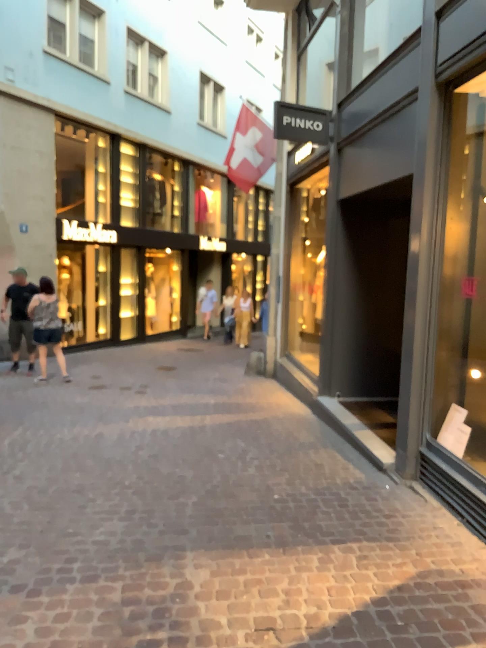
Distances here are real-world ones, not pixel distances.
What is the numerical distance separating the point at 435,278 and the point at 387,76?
199 cm

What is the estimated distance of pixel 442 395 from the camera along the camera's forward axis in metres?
3.98

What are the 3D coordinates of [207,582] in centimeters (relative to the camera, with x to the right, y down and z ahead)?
(-16, 122, 252)

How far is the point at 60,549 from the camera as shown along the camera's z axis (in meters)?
2.84

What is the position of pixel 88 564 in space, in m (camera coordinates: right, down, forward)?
(-0.75, 1.21, 2.68)

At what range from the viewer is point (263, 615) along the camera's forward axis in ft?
7.42

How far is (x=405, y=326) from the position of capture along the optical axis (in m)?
4.06

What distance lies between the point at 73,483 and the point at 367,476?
6.97 feet

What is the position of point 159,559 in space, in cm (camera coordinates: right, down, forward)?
(-41, 121, 273)

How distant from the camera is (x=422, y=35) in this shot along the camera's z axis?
3.80 metres

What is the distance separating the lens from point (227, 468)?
4.23 metres

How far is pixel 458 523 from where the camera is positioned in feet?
10.6

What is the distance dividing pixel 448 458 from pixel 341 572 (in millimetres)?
1363

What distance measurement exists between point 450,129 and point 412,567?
2809 mm

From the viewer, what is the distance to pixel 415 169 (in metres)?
3.94

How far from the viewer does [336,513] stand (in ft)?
11.0

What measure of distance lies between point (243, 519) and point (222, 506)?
9.2 inches
